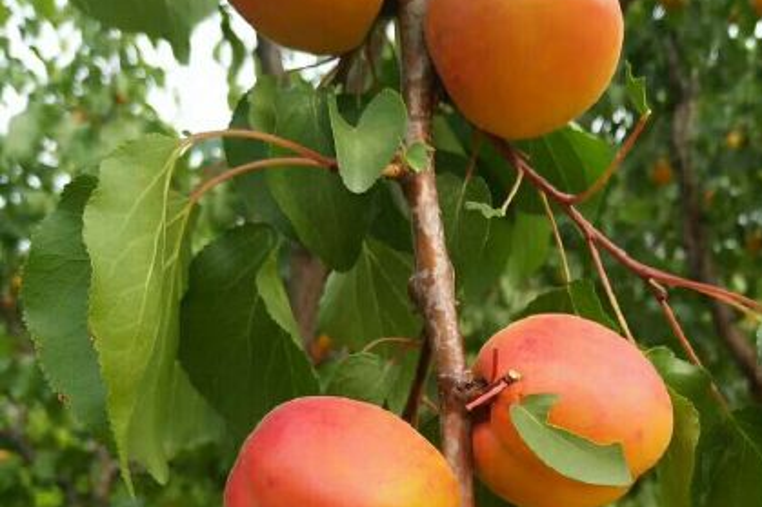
What is the real-world size of the green leaf at (139, 291) at its longest?
1: 7.4 cm
2: 1.6 cm
3: 3.5 cm
Answer:
1
